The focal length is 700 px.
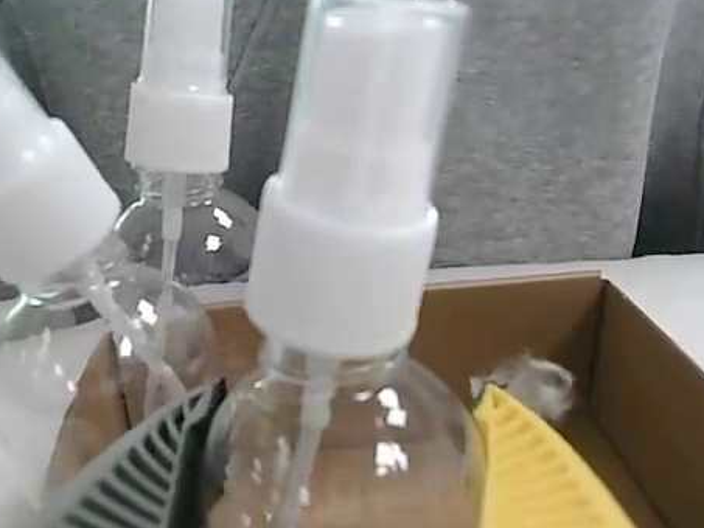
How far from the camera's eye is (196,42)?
0.464 ft

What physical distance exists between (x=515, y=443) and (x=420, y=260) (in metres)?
0.035

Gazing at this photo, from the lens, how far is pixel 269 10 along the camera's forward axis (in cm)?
30.6

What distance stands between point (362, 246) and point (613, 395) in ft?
0.546

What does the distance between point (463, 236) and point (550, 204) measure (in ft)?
0.138

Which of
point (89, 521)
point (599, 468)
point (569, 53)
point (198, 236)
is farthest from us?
point (569, 53)

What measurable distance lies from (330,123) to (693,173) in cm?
35.0

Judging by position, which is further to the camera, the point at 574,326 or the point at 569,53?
the point at 569,53

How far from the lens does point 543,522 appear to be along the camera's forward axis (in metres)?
0.091

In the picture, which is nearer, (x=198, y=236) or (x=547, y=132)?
(x=198, y=236)

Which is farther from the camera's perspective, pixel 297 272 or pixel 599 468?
pixel 599 468

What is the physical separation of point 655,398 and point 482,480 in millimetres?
121

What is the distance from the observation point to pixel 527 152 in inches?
12.52

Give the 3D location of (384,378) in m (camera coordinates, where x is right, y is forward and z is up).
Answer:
(0.004, 0.097, -0.016)

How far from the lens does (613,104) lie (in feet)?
1.038

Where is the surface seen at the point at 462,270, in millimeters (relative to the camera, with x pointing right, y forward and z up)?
(50, 323, -3)

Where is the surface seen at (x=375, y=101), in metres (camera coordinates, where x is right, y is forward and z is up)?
(0.003, 0.080, 0.019)

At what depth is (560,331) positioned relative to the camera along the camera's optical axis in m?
0.229

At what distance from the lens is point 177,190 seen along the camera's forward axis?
15.2cm

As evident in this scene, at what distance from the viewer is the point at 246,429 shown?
0.097m

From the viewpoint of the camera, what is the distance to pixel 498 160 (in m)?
0.317

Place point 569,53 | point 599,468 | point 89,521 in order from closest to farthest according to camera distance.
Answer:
point 89,521, point 599,468, point 569,53

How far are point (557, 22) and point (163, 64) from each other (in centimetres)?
20.5
